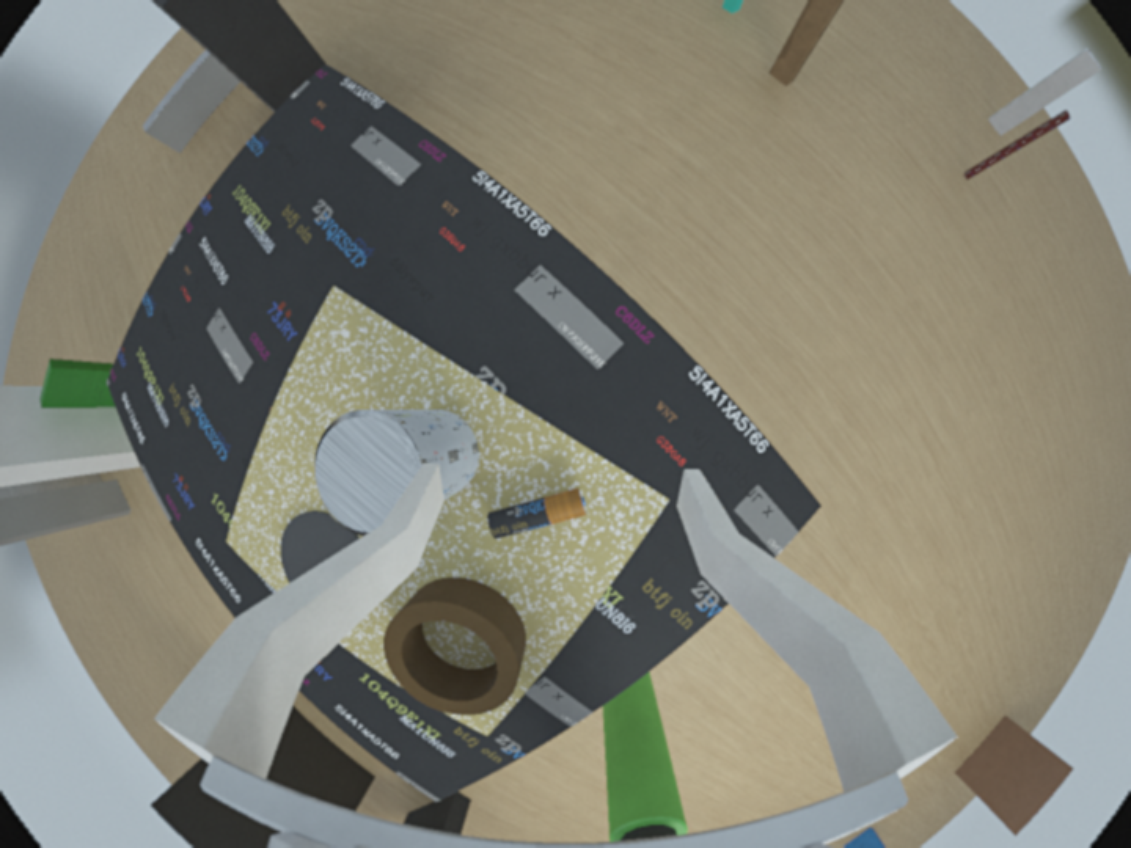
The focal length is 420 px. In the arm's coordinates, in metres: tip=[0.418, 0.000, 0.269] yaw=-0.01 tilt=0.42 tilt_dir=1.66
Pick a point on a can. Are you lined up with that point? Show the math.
Can: at (387, 460)
Going straight down, the gripper lands at: (574, 438)
Error right in the picture ≈ -0.088 m
Error up in the picture ≈ -0.005 m
Picture right, in the arm's axes = (cos(yaw), sin(yaw)) = (cos(-0.01), sin(-0.01)) = (1.000, -0.010)
Picture up, in the arm's axes = (-sin(yaw), cos(yaw)) = (0.010, 1.000)
Move = error right × picture right + error up × picture up = -0.088 × (1.000, -0.010) + (-0.005) × (0.010, 1.000) = (-0.088, -0.004) m
New position = tip + move = (0.418, 0.000) + (-0.088, -0.004) = (0.330, -0.004) m
Length of the move = √((-0.088)² + (-0.004)²) = 0.088 m
Lined up (within 0.02 m)? 0.088 ≥ 0.02, so no
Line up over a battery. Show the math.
Battery: at (536, 514)
Going straight down, the gripper lands at: (574, 438)
Error right in the picture ≈ -0.024 m
Error up in the picture ≈ -0.052 m
Picture right, in the arm's axes = (cos(yaw), sin(yaw)) = (cos(-0.01), sin(-0.01)) = (1.000, -0.010)
Picture up, in the arm's axes = (-sin(yaw), cos(yaw)) = (0.010, 1.000)
Move = error right × picture right + error up × picture up = -0.024 × (1.000, -0.010) + (-0.052) × (0.010, 1.000) = (-0.025, -0.052) m
New position = tip + move = (0.418, 0.000) + (-0.025, -0.052) = (0.393, -0.052) m
Length of the move = √((-0.025)² + (-0.052)²) = 0.058 m
Lined up to begin with (within 0.02 m)? 0.058 ≥ 0.02, so no
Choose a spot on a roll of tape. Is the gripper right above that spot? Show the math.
Roll of tape: at (439, 672)
Going straight down, the gripper lands at: (574, 438)
Error right in the picture ≈ -0.107 m
Error up in the picture ≈ -0.201 m
Picture right, in the arm's axes = (cos(yaw), sin(yaw)) = (cos(-0.01), sin(-0.01)) = (1.000, -0.010)
Picture up, in the arm's axes = (-sin(yaw), cos(yaw)) = (0.010, 1.000)
Move = error right × picture right + error up × picture up = -0.107 × (1.000, -0.010) + (-0.201) × (0.010, 1.000) = (-0.109, -0.200) m
New position = tip + move = (0.418, 0.000) + (-0.109, -0.200) = (0.309, -0.200) m
Length of the move = √((-0.109)² + (-0.200)²) = 0.228 m
Lined up (within 0.02 m)? 0.228 ≥ 0.02, so no
